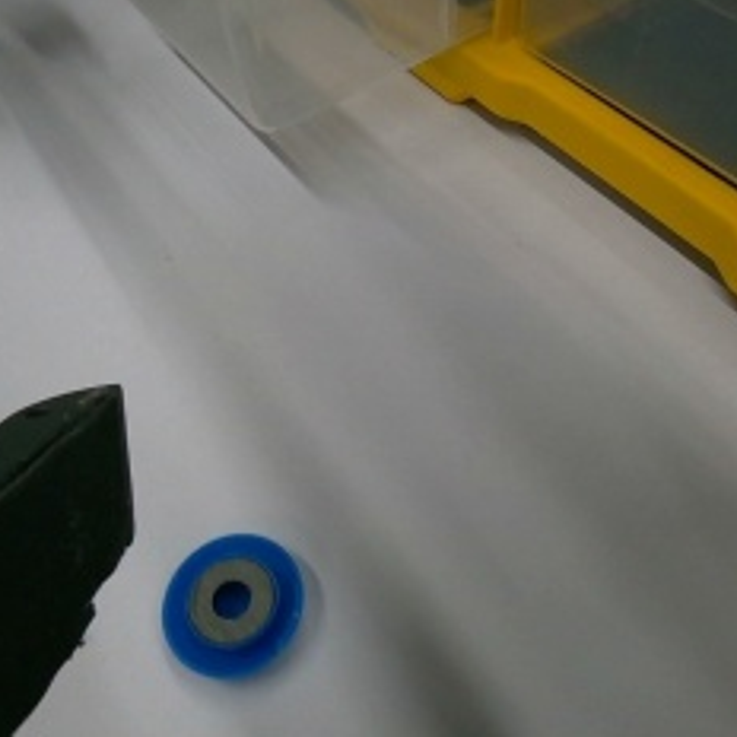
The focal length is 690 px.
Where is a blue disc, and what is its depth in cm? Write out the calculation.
Location: (236, 586)
Edges: (180, 659), (285, 554)
Span in the image = √((285 - 180)² + (659 - 554)²) = 148 px
True span ≈ 2.9 cm
Distance from the camera = focal length × true span / span in the image = 690 × 2.9 / 148 = 13.5 cm
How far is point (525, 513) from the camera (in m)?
0.157
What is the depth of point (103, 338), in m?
0.192
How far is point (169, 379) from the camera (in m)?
0.183
